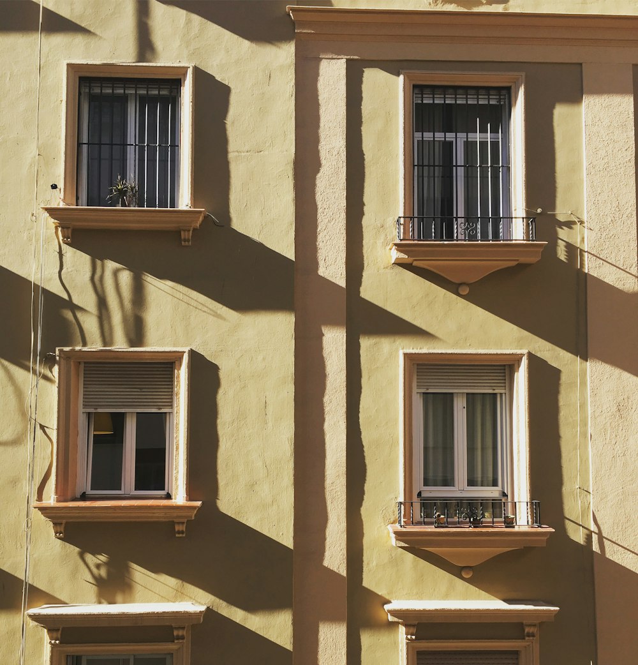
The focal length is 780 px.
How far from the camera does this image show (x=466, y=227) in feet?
31.4

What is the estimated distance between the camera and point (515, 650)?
8.91 meters

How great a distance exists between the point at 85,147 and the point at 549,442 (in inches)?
259

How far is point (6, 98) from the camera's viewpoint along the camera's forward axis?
923cm

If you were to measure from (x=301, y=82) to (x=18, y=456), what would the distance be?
18.1ft

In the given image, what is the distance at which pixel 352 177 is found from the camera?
9.41 m

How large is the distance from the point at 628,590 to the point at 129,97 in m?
8.32

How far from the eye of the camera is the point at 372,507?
9000 mm

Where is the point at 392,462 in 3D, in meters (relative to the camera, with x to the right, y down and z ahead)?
(0.86, 1.51, 9.05)

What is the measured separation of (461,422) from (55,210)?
5334mm

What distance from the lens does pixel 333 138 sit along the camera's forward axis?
9.41 metres

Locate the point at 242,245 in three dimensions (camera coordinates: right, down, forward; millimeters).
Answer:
(-907, -1028, 9180)

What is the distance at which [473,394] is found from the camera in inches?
370

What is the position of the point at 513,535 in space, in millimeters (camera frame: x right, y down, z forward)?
(2173, 2265, 8672)

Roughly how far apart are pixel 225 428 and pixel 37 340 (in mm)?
2376

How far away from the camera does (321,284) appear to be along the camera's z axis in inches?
364

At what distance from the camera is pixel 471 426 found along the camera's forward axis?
30.8 feet

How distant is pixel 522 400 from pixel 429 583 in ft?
7.80
